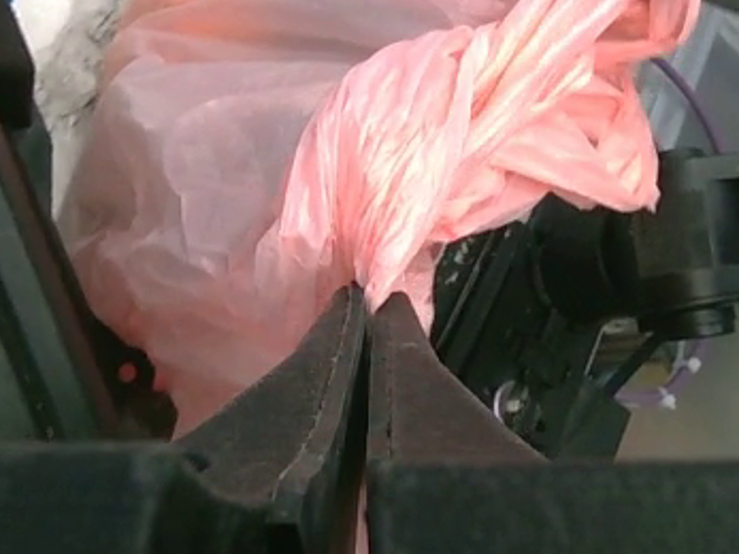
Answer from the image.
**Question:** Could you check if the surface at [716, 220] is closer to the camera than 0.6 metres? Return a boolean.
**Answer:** true

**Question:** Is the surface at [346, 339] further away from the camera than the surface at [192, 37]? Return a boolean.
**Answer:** false

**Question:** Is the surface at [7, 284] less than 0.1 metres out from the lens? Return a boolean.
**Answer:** false

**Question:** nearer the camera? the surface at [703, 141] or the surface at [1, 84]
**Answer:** the surface at [1, 84]

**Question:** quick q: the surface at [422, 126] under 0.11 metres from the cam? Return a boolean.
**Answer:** false

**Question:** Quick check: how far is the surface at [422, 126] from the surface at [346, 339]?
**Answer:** 0.051 metres

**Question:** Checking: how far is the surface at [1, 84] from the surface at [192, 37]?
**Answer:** 0.068 metres

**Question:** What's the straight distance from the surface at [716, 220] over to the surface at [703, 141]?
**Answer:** 0.248 metres

